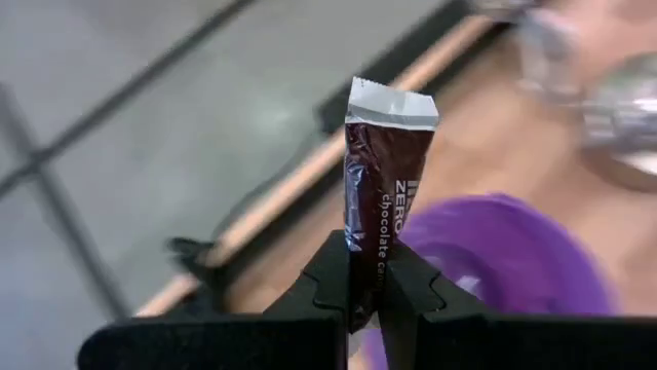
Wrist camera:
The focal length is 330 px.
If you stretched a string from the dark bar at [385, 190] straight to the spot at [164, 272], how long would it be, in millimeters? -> About 1321mm
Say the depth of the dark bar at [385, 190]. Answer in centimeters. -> About 7.7cm
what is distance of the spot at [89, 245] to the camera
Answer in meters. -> About 1.269m
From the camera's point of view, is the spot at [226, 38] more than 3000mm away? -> No
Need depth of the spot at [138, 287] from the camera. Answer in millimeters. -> About 1205mm
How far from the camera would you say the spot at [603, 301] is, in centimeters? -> About 19.2cm
